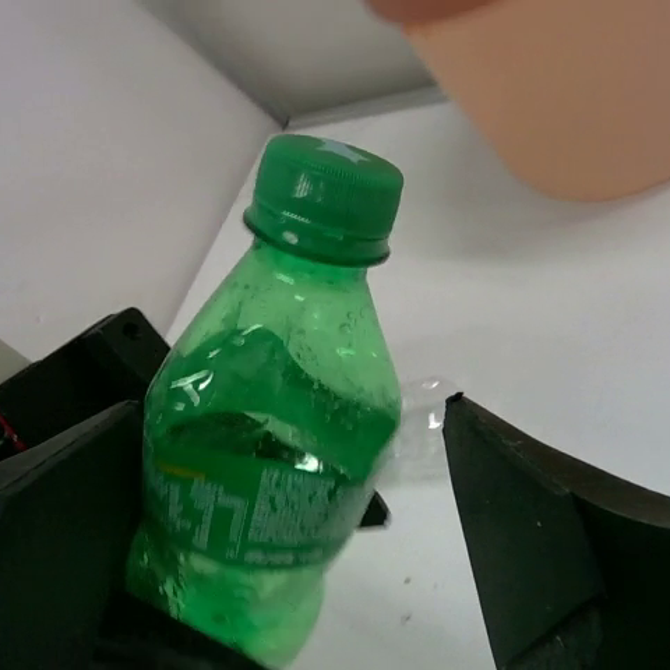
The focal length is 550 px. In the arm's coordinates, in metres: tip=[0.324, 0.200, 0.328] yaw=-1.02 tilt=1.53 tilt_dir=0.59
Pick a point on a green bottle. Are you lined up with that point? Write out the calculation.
Green bottle: pixel (272, 419)
Where the gripper would land if it went straight down: (604, 597)
Gap right in the image: about 0.015 m (as if seen from straight overhead; perspective puts the point's pixel left of the landing spot)
Gap up in the image: about -0.017 m (as if seen from straight overhead; perspective puts the point's pixel above the landing spot)
Image right, in the arm's axes = (cos(yaw), sin(yaw)) = (cos(-1.02), sin(-1.02)) = (0.523, -0.852)
Image up, in the arm's axes = (-sin(yaw), cos(yaw)) = (0.852, 0.523)
Move = gap right * image right + gap up * image up = 0.015 * (0.523, -0.852) + (-0.017) * (0.852, 0.523) = (-0.007, -0.022) m
Goal = tip + move = (0.324, 0.200) + (-0.007, -0.022) = (0.317, 0.178) m
Distance to move = sqrt((-0.007)^2 + (-0.022)^2) = 0.023 m
Lined up (within 0.02 m)? 0.023 >= 0.02, so no
